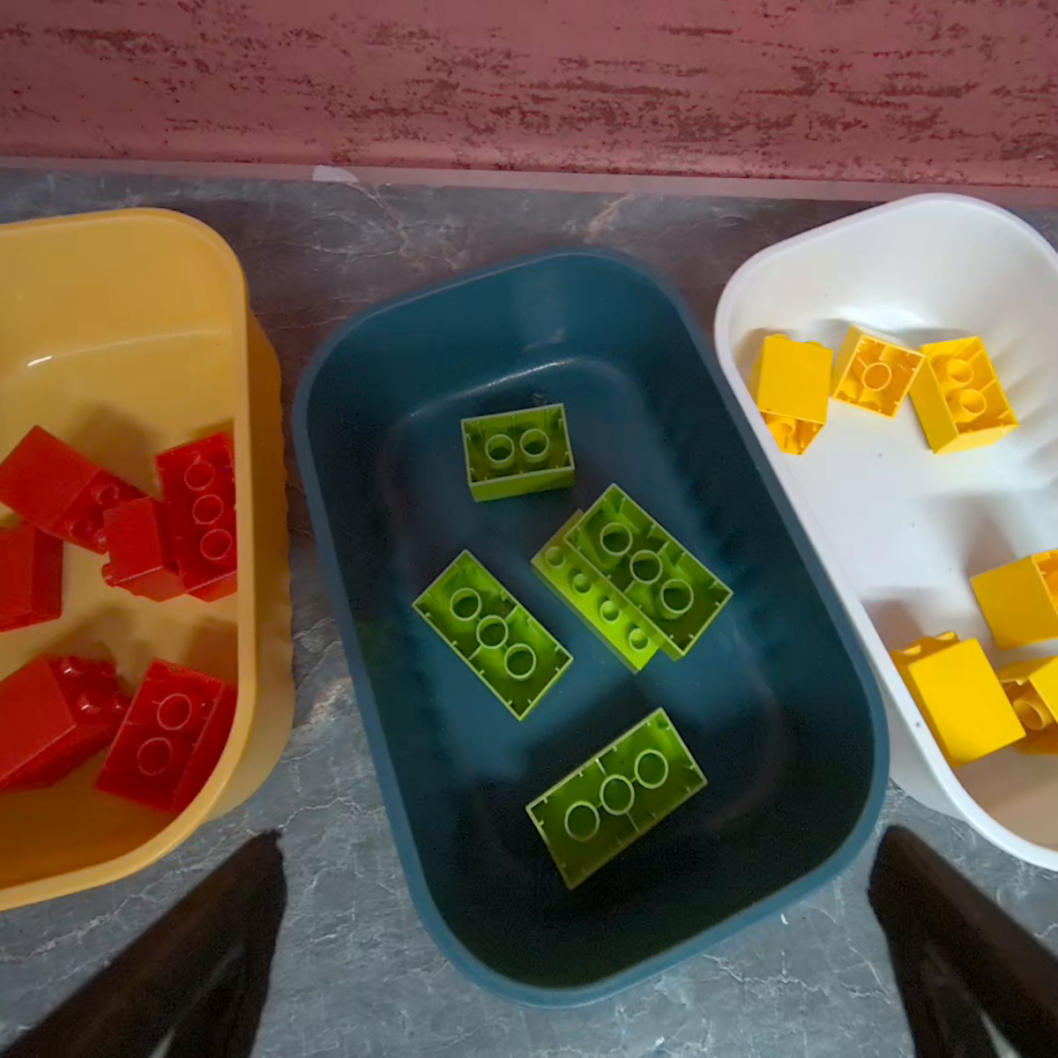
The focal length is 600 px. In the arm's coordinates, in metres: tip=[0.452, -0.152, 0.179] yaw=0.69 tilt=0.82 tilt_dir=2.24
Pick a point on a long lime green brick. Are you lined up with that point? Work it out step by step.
Long lime green brick: at (599, 809)
Spot straight below the gripper: (564, 808)
Offset right in the image ≈ 0.014 m
Offset up in the image ≈ -0.001 m
Image right, in the arm's axes = (cos(yaw), sin(yaw)) = (cos(0.69), sin(0.69)) = (0.771, 0.637)
Image up, in the arm's axes = (-sin(yaw), cos(yaw)) = (-0.637, 0.771)
Move = offset right × image right + offset up × image up = 0.014 × (0.771, 0.637) + (-0.001) × (-0.637, 0.771) = (0.011, 0.008) m
Goal = tip + move = (0.452, -0.152) + (0.011, 0.008) = (0.463, -0.144) m
Length of the move = √(0.011² + 0.008²) = 0.014 m
Lined up (within 0.02 m)? 0.014 < 0.02, so yes
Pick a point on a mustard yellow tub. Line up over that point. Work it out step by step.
Mustard yellow tub: at (77, 324)
Spot straight below the gripper: (564, 808)
Offset right in the image ≈ -0.238 m
Offset up in the image ≈ 0.203 m
Image right, in the arm's axes = (cos(yaw), sin(yaw)) = (cos(0.69), sin(0.69)) = (0.771, 0.637)
Image up, in the arm's axes = (-sin(yaw), cos(yaw)) = (-0.637, 0.771)
Move = offset right × image right + offset up × image up = -0.238 × (0.771, 0.637) + 0.203 × (-0.637, 0.771) = (-0.313, 0.005) m
Goal = tip + move = (0.452, -0.152) + (-0.313, 0.005) = (0.139, -0.147) m
Length of the move = √((-0.313)² + 0.005²) = 0.313 m
Already lined up (within 0.02 m)? 0.313 ≥ 0.02, so no
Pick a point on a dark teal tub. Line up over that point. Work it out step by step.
Dark teal tub: at (570, 328)
Spot straight below the gripper: (564, 808)
Offset right in the image ≈ 0.002 m
Offset up in the image ≈ 0.198 m
Image right, in the arm's axes = (cos(yaw), sin(yaw)) = (cos(0.69), sin(0.69)) = (0.771, 0.637)
Image up, in the arm's axes = (-sin(yaw), cos(yaw)) = (-0.637, 0.771)
Move = offset right × image right + offset up × image up = 0.002 × (0.771, 0.637) + 0.198 × (-0.637, 0.771) = (-0.125, 0.154) m
Goal = tip + move = (0.452, -0.152) + (-0.125, 0.154) = (0.327, 0.002) m
Length of the move = √((-0.125)² + 0.154²) = 0.198 m
Already lined up (within 0.02 m)? 0.198 ≥ 0.02, so no
